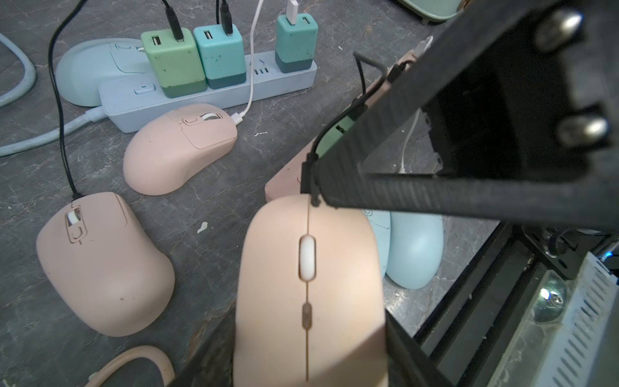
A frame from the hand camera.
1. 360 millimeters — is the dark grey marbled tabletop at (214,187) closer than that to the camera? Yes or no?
Yes
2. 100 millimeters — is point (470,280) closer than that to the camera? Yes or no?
No
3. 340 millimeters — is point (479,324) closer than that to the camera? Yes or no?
Yes
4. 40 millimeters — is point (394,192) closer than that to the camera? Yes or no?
No
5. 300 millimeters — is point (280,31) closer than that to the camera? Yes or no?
Yes
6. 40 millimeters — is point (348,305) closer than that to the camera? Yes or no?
No
